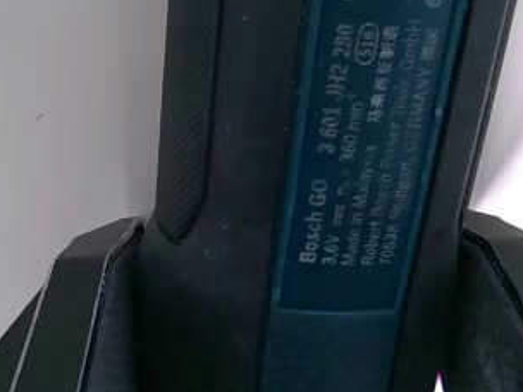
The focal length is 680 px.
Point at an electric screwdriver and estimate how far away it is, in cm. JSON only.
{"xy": [329, 71], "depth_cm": 6.2}
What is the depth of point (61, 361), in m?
0.064
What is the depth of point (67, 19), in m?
0.087
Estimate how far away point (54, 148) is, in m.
0.095
